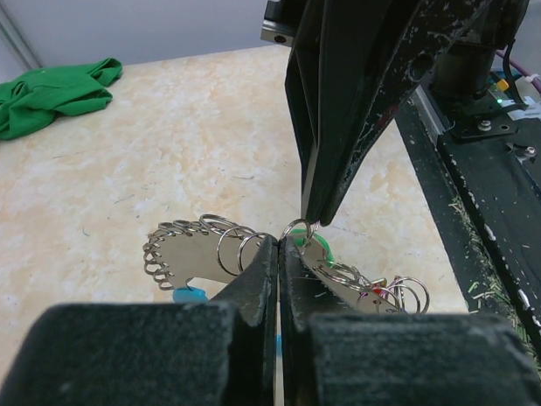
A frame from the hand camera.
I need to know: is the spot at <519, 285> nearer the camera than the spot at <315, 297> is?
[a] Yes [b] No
[b] No
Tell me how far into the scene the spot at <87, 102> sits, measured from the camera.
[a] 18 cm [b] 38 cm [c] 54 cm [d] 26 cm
[c] 54 cm
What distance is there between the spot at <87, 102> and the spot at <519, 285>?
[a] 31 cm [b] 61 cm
[b] 61 cm
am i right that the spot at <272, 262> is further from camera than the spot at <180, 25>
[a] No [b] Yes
[a] No
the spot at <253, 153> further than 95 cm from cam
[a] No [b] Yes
[a] No
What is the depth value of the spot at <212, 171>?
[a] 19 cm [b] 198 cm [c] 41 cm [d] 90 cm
[c] 41 cm
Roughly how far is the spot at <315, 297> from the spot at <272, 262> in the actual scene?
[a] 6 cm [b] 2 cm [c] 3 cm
[c] 3 cm
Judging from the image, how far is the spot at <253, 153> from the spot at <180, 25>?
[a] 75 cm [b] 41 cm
[b] 41 cm
